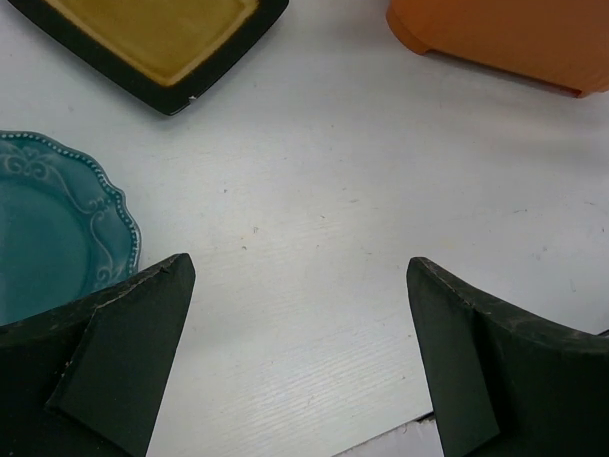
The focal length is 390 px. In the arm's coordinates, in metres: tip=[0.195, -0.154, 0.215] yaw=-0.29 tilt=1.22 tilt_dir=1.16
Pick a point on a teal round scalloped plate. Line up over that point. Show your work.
Teal round scalloped plate: pixel (50, 228)
Spot straight below the gripper: (233, 311)
Offset right in the image ≈ -0.145 m
Offset up in the image ≈ 0.056 m
Image right, in the arm's axes = (cos(yaw), sin(yaw)) = (cos(-0.29), sin(-0.29)) = (0.958, -0.286)
Image up, in the arm's axes = (-sin(yaw), cos(yaw)) = (0.286, 0.958)
Move = offset right × image right + offset up × image up = -0.145 × (0.958, -0.286) + 0.056 × (0.286, 0.958) = (-0.123, 0.095) m
Target = tip + move = (0.195, -0.154) + (-0.123, 0.095) = (0.072, -0.059) m
Distance to move = √((-0.123)² + 0.095²) = 0.155 m
Lined up already (within 0.02 m)? 0.155 ≥ 0.02, so no
